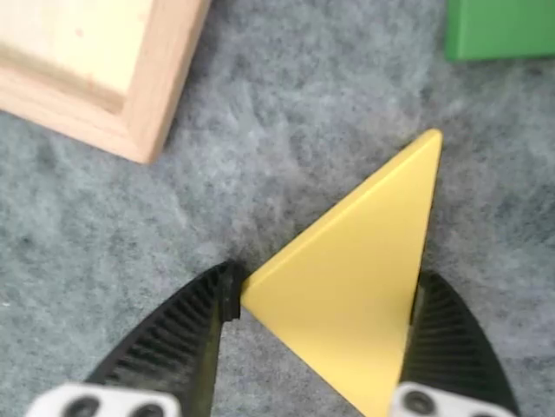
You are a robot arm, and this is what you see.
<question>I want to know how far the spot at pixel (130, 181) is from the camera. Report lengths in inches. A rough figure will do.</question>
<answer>4 inches</answer>
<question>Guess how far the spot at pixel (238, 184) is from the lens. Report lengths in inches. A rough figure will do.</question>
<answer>4 inches</answer>
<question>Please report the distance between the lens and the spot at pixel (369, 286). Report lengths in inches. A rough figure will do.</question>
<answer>4 inches</answer>
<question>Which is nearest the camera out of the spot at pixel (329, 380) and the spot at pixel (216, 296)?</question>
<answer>the spot at pixel (216, 296)</answer>
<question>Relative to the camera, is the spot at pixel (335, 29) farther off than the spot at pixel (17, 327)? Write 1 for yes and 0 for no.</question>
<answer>0</answer>
